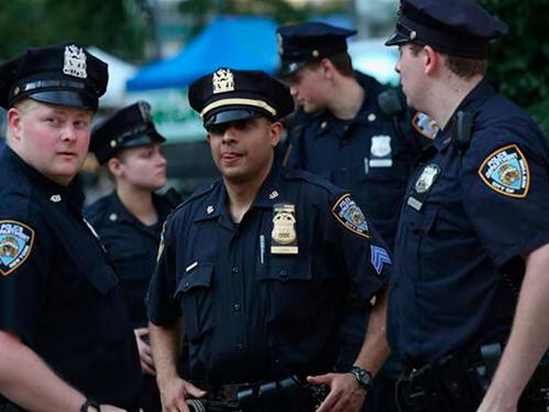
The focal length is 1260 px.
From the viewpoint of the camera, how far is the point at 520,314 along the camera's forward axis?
3529 millimetres

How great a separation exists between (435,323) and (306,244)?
0.81m

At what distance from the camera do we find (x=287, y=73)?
6.38 meters

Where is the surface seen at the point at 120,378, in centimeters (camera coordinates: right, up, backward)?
(-52, -59, -428)

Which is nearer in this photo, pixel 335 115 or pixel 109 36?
pixel 335 115

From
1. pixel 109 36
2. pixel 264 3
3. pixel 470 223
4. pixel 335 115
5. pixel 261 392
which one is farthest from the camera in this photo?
pixel 264 3

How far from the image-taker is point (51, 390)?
3.77m

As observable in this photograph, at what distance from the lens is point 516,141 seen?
3770mm

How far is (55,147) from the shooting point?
4162 mm

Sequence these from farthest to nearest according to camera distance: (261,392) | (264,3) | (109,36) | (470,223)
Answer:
(264,3) → (109,36) → (261,392) → (470,223)

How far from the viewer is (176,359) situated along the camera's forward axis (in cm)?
501

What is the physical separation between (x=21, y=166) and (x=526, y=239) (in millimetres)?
1658

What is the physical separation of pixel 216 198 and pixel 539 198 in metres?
1.56

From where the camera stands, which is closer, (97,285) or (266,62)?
(97,285)

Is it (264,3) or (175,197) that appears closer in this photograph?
(175,197)

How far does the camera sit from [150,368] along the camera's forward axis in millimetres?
5730

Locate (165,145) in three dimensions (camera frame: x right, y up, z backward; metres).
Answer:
(-1.07, 0.59, -12.36)

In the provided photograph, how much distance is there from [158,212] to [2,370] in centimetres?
290

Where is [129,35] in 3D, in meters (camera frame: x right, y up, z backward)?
(-1.62, 1.89, -14.03)

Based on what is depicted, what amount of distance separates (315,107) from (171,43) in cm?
1796

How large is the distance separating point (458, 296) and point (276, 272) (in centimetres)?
89

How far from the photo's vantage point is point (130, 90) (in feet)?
46.6

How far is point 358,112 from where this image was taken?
627 cm
